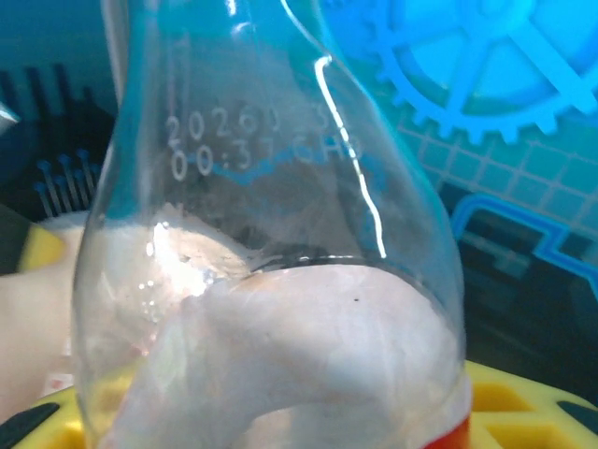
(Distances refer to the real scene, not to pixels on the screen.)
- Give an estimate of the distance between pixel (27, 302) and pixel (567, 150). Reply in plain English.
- I get 535 mm.
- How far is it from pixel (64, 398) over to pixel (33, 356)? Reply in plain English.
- Around 320 mm.
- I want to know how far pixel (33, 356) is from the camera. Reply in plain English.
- About 313 mm from the camera.
